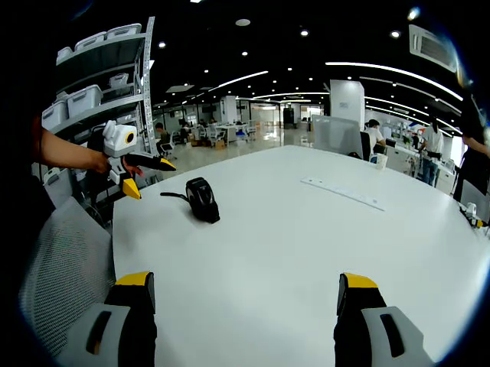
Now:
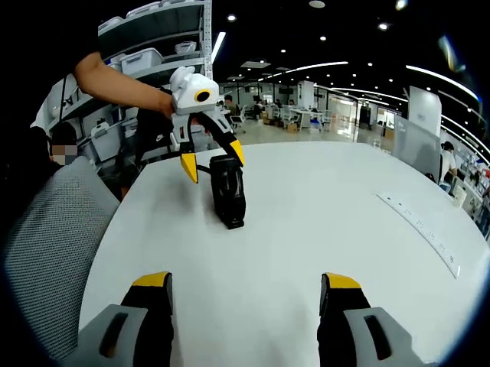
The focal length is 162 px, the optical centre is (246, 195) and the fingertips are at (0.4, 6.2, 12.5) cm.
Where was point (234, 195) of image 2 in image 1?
[210, 201]
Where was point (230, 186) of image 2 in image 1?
[208, 196]
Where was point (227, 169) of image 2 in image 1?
[203, 185]
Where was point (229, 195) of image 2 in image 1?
[207, 202]
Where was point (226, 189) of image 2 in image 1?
[205, 199]
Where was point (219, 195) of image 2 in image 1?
[200, 204]
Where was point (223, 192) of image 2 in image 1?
[204, 201]
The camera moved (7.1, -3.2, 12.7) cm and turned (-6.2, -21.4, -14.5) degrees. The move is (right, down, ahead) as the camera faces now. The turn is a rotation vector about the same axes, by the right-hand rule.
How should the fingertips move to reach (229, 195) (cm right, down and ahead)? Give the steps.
In image 1: (207, 202)
Lens distortion: small
With the camera's turn undone = (207, 202) rotated by (6.2, 21.4, 14.5) degrees = (269, 182)
Disparity in x = 269 - 229 = 40 px
Pixels from centre = 269 - 246 = 23 px
Depth = (focal length · move right - pixels from centre · move ahead) / disparity = (162 · 7.1 - 23 · 12.7) / 40 = (1150.2 - 292.1) / 40 = 858.1 / 40 = 21.5 cm
Right of the camera = (x - centre x) · depth / focal length = (229 - 246) · 21.5 / 162 = -2.3 cm
Down from the camera = (y - centre y) · depth / focal length = (195 - 195) · 21.5 / 162 = 0.0 cm
Offset = (right, down, depth) - fingertips = (-2.3, 0.0, 21.5) - (0.4, 6.2, 12.5) = (-2.7, -6.2, 9.0) cm
Between the fingers? no
